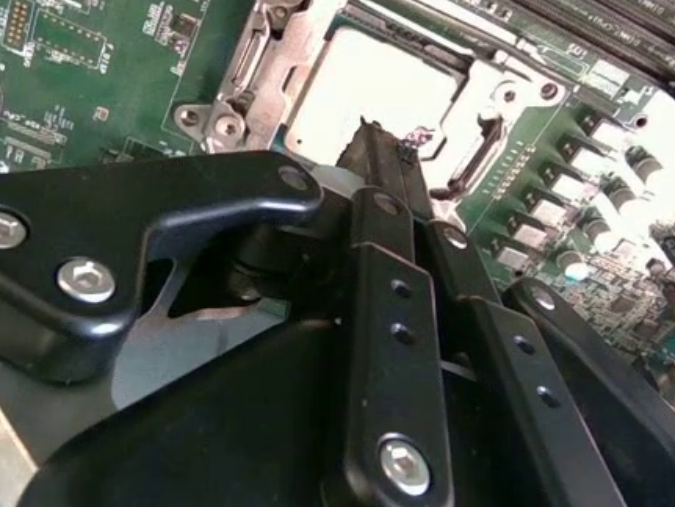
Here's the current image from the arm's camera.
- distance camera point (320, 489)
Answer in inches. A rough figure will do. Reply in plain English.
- The camera is separated from point (320, 489) by 3 inches.
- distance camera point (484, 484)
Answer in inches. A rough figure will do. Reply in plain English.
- The camera is separated from point (484, 484) by 3 inches.
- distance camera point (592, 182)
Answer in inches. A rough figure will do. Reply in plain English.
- The camera is separated from point (592, 182) by 8 inches.
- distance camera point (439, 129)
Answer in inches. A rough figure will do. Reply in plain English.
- The camera is separated from point (439, 129) by 7 inches.
